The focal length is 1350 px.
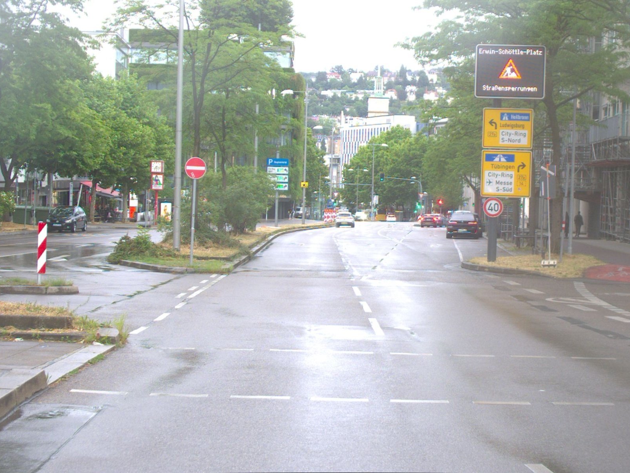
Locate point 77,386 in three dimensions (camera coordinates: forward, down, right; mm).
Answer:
(11908, 1309, -2087)

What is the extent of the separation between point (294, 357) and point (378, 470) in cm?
674

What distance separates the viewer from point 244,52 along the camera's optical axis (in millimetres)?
49910

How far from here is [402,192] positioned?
41.1m

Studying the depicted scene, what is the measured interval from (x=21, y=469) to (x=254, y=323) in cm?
1154

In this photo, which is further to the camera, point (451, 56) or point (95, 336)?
point (451, 56)

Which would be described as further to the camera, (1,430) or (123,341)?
(123,341)

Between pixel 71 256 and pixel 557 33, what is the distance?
1900 cm

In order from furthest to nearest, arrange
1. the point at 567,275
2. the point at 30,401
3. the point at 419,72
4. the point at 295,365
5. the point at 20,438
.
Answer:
the point at 419,72, the point at 567,275, the point at 295,365, the point at 30,401, the point at 20,438

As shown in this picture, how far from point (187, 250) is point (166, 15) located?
9.07m

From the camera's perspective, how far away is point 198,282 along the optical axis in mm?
31258

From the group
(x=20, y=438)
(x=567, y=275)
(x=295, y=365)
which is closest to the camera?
(x=20, y=438)

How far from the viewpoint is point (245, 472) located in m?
8.28

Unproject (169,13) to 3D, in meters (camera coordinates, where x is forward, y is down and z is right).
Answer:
(45.98, -7.52, -4.94)

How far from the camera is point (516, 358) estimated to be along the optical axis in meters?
15.5

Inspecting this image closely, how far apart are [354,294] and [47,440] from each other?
18.4 metres

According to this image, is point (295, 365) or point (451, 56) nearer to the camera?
point (295, 365)

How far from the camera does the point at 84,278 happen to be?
2704 centimetres

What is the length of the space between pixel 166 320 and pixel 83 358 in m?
6.26

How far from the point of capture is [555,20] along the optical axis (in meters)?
41.9

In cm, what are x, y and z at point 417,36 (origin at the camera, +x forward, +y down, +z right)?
(4625, -680, 354)

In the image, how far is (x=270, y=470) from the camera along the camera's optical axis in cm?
835

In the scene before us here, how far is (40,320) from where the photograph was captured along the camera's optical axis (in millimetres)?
16148
